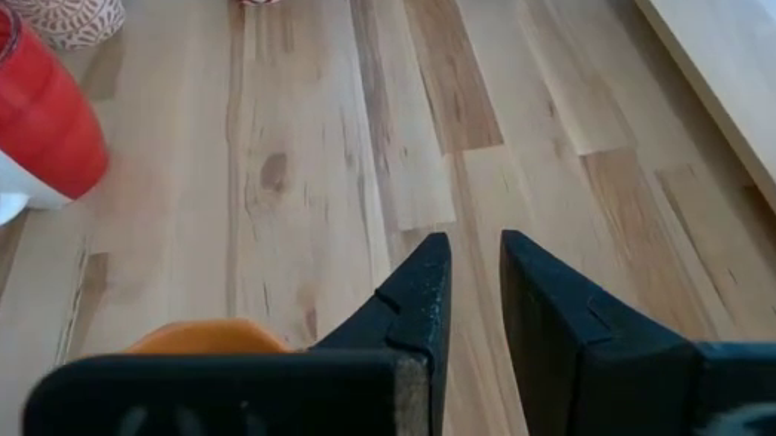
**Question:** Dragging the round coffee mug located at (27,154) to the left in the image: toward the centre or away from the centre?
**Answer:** away from the centre

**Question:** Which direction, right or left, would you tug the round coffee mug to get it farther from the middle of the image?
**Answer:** left

